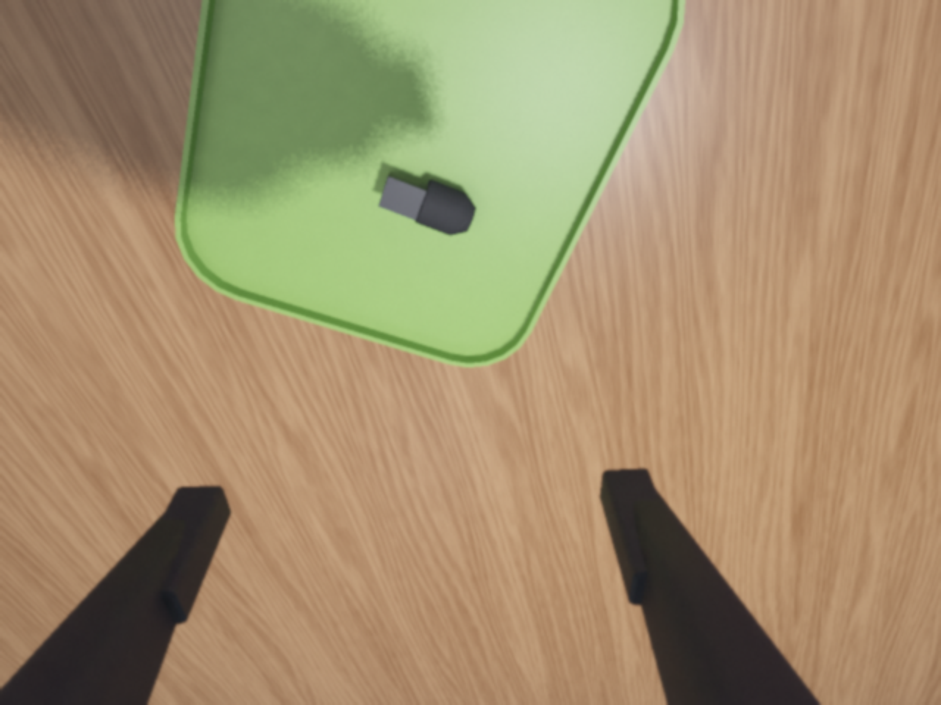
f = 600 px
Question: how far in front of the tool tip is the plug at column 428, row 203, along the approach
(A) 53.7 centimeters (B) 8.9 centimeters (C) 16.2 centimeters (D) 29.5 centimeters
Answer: C

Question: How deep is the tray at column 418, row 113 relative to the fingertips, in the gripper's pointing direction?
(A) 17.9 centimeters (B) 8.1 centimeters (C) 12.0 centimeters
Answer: A

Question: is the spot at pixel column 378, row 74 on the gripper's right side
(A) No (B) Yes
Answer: A

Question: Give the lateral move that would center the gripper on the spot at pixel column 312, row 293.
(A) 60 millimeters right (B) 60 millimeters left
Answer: B

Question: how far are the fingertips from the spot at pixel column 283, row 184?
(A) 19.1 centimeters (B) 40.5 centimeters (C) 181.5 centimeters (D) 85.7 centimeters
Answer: A

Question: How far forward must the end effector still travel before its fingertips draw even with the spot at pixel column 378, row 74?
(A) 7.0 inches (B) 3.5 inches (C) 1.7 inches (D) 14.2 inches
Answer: A

